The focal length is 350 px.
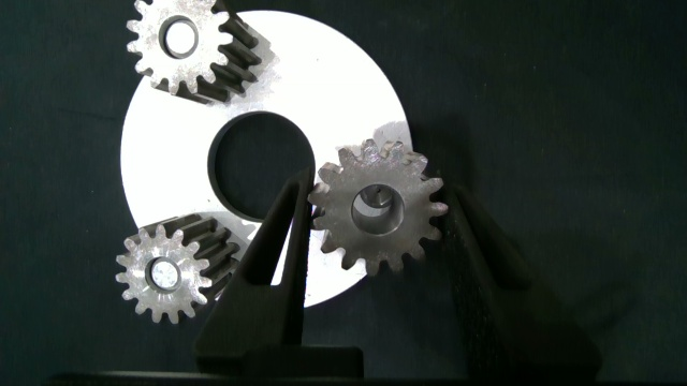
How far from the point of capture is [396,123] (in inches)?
5.99

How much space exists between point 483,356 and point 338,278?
0.09m

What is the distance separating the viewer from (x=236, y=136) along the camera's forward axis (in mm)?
164

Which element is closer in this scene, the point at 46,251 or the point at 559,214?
the point at 559,214

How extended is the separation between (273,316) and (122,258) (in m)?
0.10

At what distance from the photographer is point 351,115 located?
15.3 cm

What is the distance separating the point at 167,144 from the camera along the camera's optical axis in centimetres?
16.1

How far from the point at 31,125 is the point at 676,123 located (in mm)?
302

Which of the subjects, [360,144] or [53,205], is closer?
[360,144]

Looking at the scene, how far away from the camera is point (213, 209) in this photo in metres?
0.16

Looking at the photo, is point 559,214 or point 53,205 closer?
point 559,214

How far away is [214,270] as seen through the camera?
0.14 meters

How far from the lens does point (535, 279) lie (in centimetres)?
8.0

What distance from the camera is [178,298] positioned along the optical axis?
0.453 feet

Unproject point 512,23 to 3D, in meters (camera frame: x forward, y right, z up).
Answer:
(0.150, 0.073, 0.074)

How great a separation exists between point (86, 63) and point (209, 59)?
0.09 meters

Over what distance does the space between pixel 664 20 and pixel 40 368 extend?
34.9 cm

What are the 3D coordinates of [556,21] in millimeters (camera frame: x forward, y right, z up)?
(148, 92, 73)

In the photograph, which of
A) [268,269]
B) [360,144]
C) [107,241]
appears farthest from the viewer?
[107,241]

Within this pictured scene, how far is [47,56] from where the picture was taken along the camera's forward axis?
0.17 m

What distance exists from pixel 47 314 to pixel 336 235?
18.5 cm

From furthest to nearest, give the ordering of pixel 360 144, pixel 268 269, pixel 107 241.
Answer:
pixel 107 241 → pixel 360 144 → pixel 268 269

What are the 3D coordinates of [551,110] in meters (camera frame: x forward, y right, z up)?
(0.152, 0.092, 0.036)
